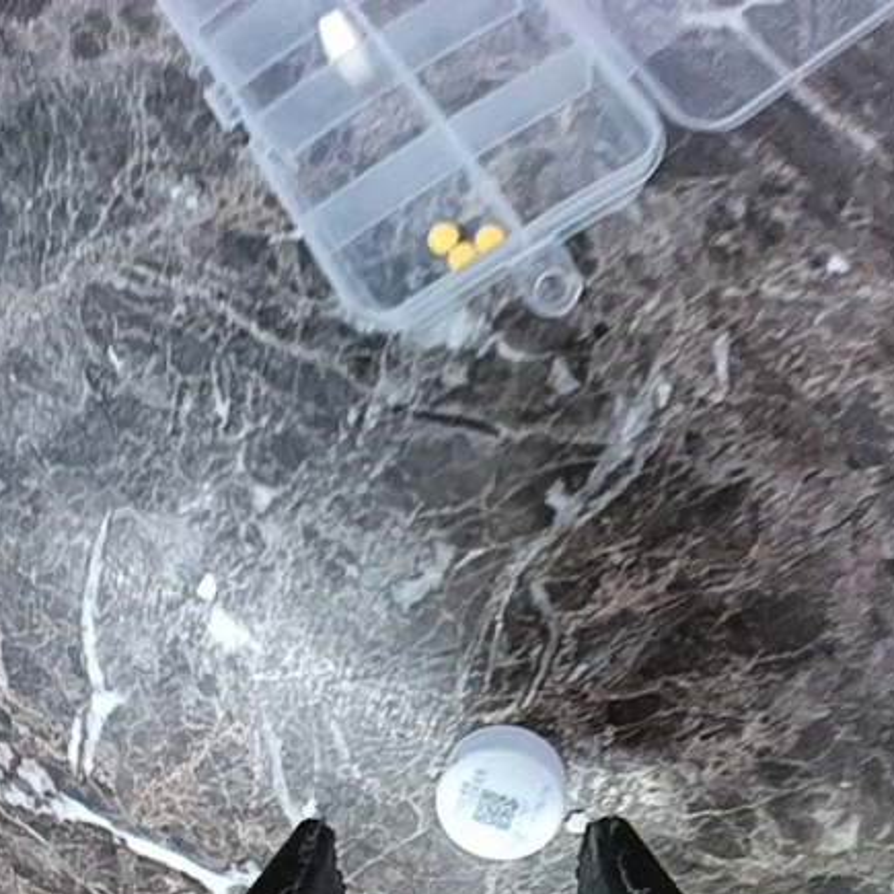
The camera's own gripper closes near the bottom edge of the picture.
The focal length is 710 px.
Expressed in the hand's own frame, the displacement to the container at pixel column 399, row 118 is 1 in to the left, 4 in up and 3 in forward.
